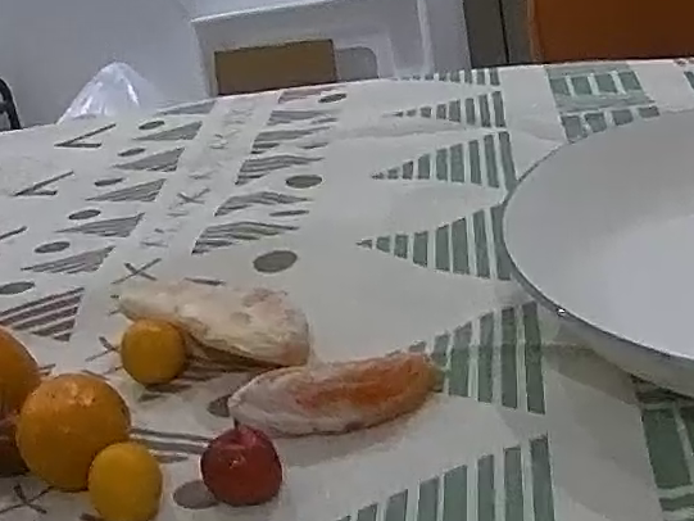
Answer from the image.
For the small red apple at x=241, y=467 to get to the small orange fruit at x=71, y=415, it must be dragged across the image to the left.
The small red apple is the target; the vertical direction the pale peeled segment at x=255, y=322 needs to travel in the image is down.
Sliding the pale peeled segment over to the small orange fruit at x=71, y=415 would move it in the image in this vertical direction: down.
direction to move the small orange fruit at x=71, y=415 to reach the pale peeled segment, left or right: right
